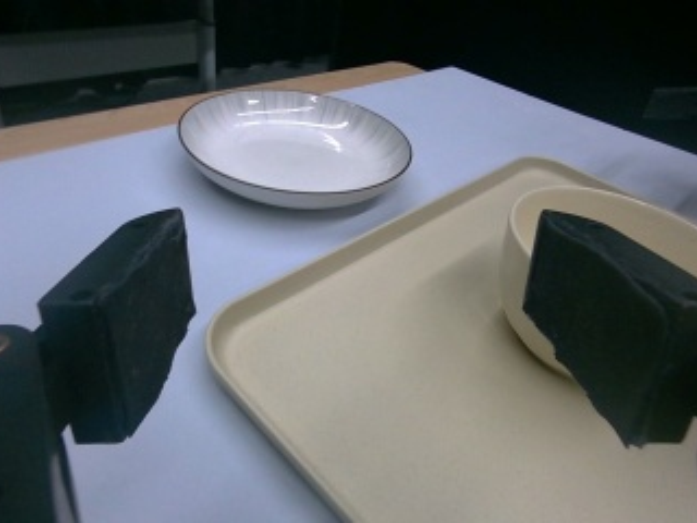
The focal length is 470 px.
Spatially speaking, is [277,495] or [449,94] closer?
[277,495]

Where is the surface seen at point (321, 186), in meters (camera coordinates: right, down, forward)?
(-0.022, -0.058, 0.369)

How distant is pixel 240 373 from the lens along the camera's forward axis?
220mm

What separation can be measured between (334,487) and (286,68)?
98.97 inches

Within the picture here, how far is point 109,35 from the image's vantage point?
147.6 centimetres

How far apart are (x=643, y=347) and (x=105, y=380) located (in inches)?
3.36

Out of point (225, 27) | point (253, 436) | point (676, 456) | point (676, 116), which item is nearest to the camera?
point (253, 436)

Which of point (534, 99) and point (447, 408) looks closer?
point (447, 408)

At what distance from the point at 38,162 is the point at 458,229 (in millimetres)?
315

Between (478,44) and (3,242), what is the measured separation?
97.4cm

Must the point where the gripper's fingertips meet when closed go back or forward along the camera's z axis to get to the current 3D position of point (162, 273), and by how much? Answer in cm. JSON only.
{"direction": "back", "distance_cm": 1.9}

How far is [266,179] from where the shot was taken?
0.37 metres

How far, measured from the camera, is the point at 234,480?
0.18 m

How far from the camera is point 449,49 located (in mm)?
1048

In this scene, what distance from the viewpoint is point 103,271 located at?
0.08 m

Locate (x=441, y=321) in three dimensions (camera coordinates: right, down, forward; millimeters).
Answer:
(52, 34, 271)

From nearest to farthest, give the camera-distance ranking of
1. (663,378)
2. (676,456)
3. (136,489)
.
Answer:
(663,378), (136,489), (676,456)

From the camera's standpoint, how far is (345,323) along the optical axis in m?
0.26

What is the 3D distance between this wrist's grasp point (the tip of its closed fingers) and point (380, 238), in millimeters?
206

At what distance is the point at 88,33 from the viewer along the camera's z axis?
1.44m

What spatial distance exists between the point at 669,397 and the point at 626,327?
0.040 ft

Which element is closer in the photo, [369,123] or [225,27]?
[369,123]

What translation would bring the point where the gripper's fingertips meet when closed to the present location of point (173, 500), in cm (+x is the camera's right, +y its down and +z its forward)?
(-6.5, 9.4, 6.5)

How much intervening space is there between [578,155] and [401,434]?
1.356ft

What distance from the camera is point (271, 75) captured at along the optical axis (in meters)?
2.36

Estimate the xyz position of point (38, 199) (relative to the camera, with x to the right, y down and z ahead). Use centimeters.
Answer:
(-20.6, -4.1, 30.2)

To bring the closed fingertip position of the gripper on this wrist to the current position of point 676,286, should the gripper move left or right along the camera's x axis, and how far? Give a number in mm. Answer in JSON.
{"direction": "right", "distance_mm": 51}
